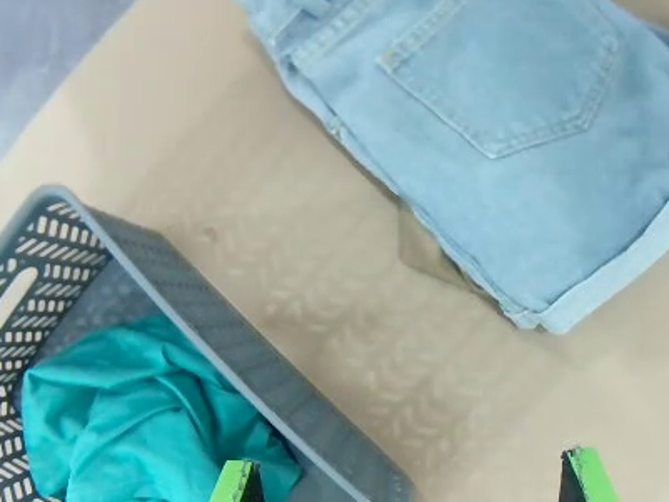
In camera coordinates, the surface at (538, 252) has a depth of 0.359 m.
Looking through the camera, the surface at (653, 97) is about 0.349 m away.
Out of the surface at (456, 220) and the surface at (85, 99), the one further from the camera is the surface at (85, 99).
